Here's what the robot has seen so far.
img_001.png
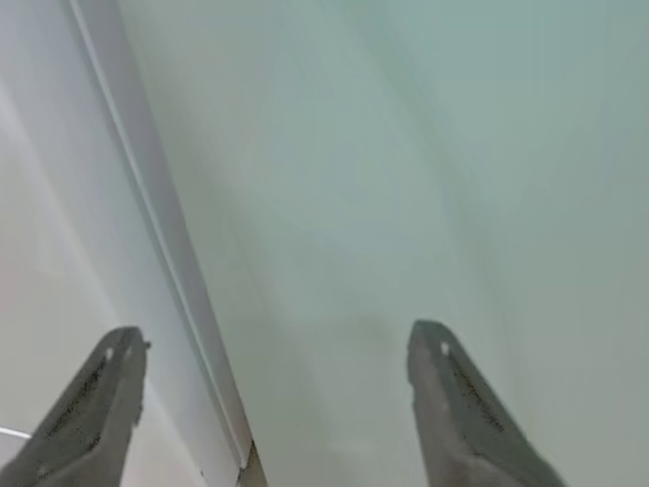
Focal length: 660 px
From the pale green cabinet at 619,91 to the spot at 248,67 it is 9.0 centimetres.
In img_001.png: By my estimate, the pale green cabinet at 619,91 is 16.1 centimetres from the camera.
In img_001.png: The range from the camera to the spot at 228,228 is 20.6 centimetres.
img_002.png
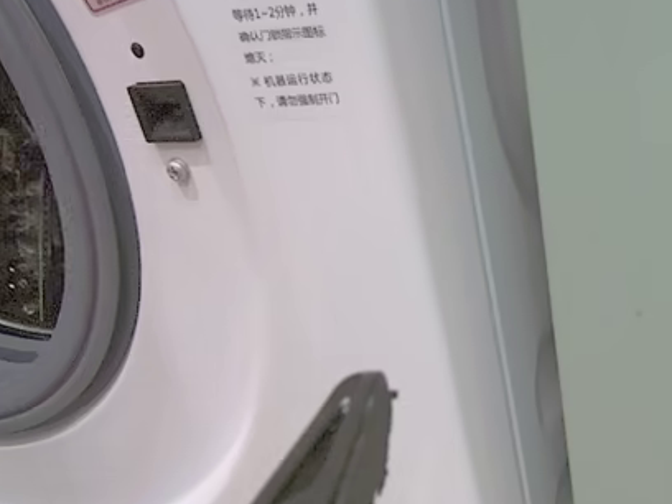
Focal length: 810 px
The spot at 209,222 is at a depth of 33.9 centimetres.
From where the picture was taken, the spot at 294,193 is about 29.1 centimetres away.
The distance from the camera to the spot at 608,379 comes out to 28.4 centimetres.
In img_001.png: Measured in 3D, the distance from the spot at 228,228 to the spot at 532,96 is 9.7 centimetres.
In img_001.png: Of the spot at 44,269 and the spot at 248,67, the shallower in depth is the spot at 248,67.
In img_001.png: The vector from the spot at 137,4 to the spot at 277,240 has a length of 8.4 centimetres.
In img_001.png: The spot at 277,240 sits 20.7 centimetres from the camera.
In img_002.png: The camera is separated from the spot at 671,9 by 21.2 centimetres.
